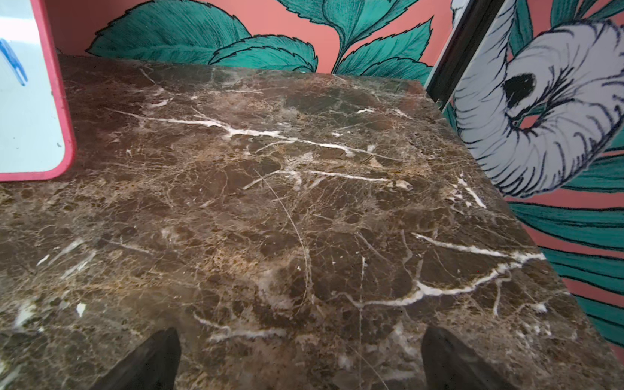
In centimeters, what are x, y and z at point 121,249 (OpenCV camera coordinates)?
(-13.9, 3.7, 17.5)

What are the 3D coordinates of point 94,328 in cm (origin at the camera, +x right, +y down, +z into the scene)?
(-13.2, 7.6, 14.4)

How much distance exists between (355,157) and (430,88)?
243mm

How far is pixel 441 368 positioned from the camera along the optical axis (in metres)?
0.08

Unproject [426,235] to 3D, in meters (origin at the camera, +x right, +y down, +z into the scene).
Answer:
(0.101, 0.034, 0.232)

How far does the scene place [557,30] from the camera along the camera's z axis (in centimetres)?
28.8

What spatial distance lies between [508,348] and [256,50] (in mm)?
414

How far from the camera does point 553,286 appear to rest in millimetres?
223

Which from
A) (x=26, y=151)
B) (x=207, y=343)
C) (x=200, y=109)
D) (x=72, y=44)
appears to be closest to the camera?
(x=207, y=343)

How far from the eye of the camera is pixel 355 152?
28.7 cm

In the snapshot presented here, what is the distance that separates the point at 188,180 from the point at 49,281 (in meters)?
0.11

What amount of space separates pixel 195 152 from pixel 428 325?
24.3 cm

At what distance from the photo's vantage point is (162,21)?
330 mm

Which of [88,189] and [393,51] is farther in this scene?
[393,51]

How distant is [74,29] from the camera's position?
0.32m

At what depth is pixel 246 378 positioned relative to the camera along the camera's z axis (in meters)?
0.14

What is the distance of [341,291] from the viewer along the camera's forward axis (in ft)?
0.61

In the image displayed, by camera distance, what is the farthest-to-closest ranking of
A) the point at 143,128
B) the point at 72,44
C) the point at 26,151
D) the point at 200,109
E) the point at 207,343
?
the point at 72,44
the point at 200,109
the point at 143,128
the point at 26,151
the point at 207,343

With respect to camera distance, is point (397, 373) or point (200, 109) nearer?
point (397, 373)

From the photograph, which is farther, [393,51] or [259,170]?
[393,51]

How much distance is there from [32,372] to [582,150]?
469 millimetres

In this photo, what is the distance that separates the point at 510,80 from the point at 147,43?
1.596ft

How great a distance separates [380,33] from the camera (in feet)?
1.24
